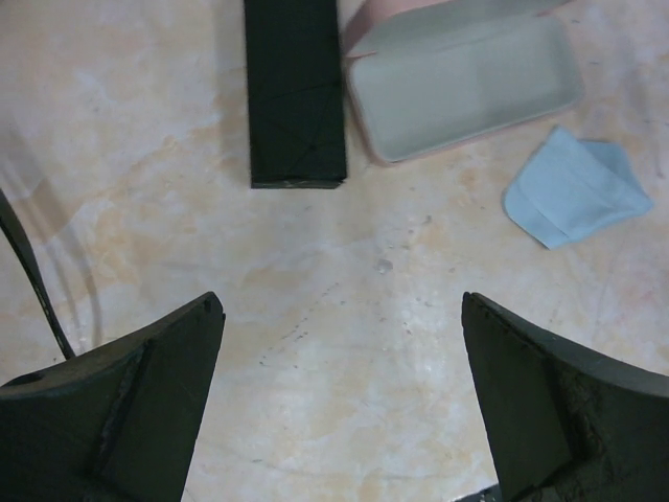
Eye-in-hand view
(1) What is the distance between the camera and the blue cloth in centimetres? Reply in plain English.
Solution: From where the picture was taken, the blue cloth is about 29.1 cm away.
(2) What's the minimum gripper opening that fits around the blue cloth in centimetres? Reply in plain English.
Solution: Width-wise, the blue cloth comes in at 7.2 cm.
